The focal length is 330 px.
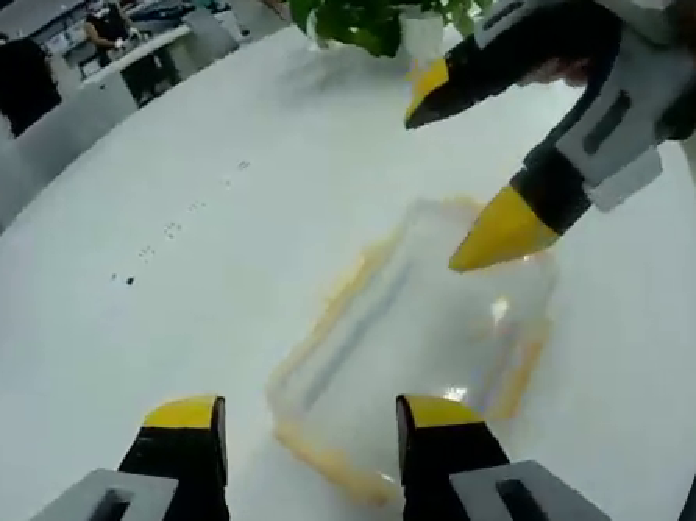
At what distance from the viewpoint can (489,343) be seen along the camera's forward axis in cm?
22.4

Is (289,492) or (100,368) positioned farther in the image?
(100,368)

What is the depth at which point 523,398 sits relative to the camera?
19.4 cm

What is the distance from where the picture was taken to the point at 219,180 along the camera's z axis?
0.40 meters

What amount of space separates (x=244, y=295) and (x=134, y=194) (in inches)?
11.86

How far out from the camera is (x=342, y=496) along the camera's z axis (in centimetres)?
17.3

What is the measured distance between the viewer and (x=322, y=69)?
23.32 inches

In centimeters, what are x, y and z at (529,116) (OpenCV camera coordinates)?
(27.0, -20.1, 39.4)

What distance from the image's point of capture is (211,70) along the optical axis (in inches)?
30.16

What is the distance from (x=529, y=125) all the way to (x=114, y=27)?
394.7cm

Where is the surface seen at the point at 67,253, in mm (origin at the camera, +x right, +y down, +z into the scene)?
(-419, -4, 367)

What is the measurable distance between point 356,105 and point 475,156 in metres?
0.21

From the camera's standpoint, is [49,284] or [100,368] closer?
[100,368]

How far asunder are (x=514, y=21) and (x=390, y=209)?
0.22 metres

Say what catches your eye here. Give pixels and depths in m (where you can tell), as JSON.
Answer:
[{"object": "clear food container", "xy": [419, 354]}, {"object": "white worktop", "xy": [191, 228], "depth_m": 0.347}]

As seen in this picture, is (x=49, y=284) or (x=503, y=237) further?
(x=49, y=284)

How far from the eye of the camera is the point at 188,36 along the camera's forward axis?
7.860 ft

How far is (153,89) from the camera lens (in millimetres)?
2710
